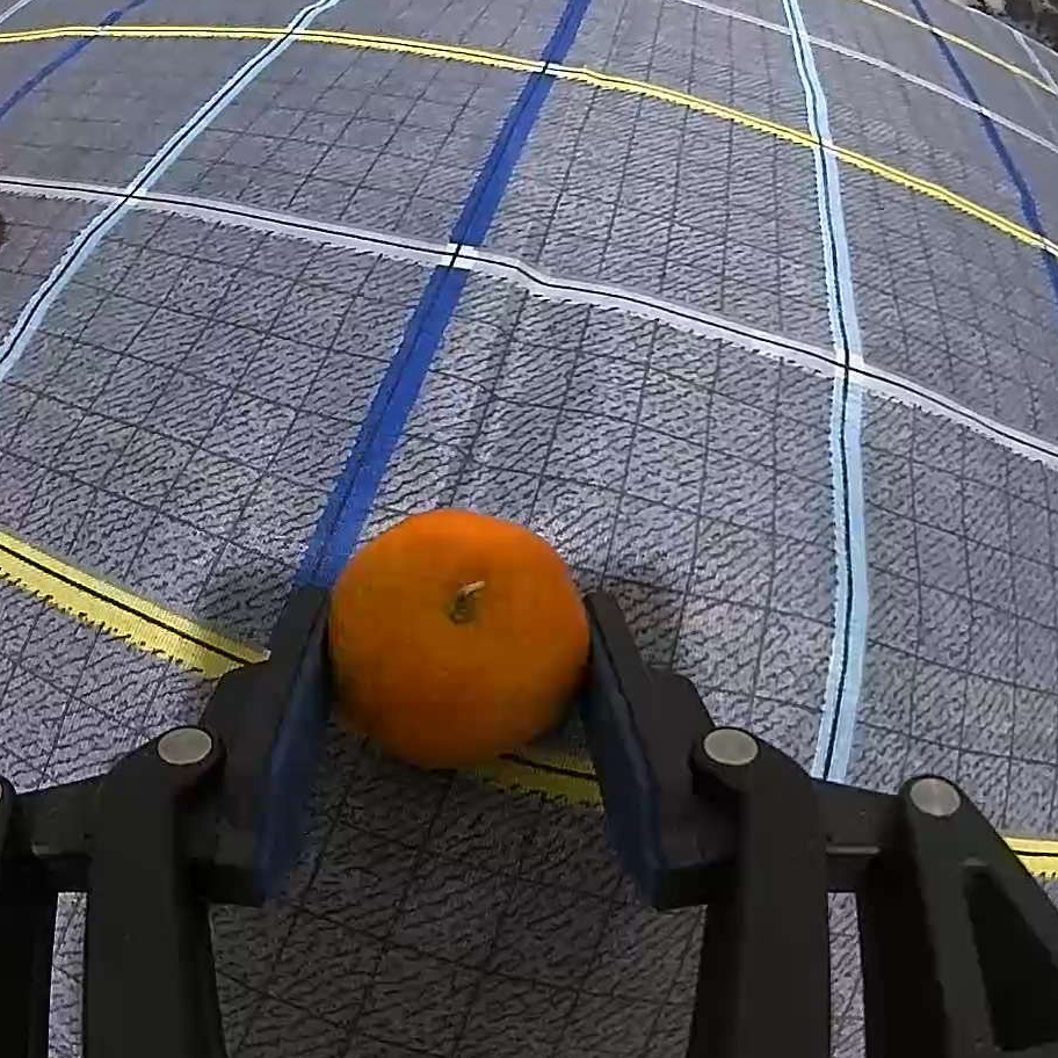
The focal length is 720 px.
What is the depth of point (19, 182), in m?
0.201
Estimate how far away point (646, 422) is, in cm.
15.1
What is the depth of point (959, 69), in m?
0.281
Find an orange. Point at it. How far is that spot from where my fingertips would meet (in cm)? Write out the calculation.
Where the fingertips would meet: pixel (458, 629), depth: about 12.9 cm
Orange: pixel (454, 615), depth: about 9.5 cm
Forward = object depth - fingertip depth = 9.5 - 12.9 = -3.4 cm
Right of the fingertips: about -0.1 cm
Down from the fingertips: about -1.2 cm
Distance = sqrt(forward^2 + right^2 + down^2) = sqrt((-3.4)^2 + (-0.1)^2 + (-1.2)^2) = 3.6 cm
